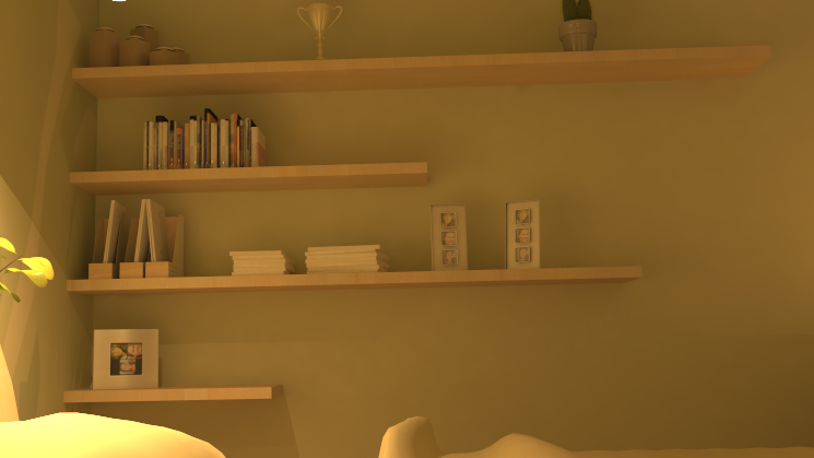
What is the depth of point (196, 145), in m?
3.723
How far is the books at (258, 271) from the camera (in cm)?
367.1
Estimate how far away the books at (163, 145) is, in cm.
376.2
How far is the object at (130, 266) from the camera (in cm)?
369.8
